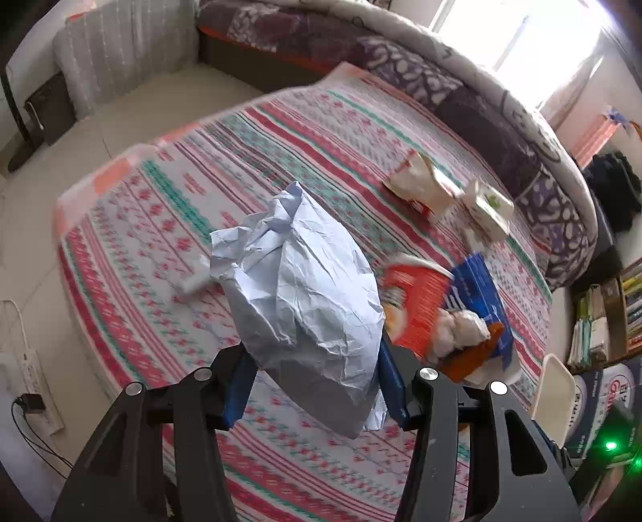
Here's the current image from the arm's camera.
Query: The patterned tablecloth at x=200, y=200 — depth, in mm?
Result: 222mm
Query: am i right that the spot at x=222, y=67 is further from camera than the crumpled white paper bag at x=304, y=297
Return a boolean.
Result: true
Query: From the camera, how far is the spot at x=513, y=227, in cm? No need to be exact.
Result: 34cm
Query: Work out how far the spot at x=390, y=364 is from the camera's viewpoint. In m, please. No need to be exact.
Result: 0.08m
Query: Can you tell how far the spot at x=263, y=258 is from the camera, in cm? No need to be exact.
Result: 8cm
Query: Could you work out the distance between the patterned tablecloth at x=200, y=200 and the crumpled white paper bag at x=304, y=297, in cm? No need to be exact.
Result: 20cm
